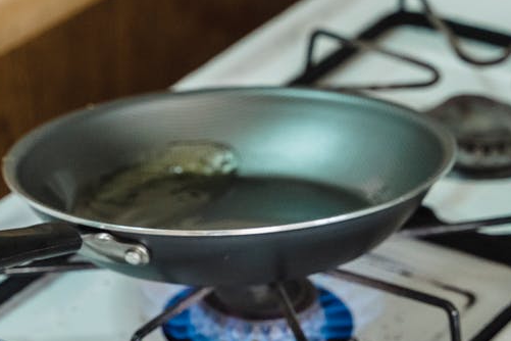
Report the longest visible dimension of the pan rim at (x=252, y=90). (Unit: m)
Answer:
0.202 metres end to end.
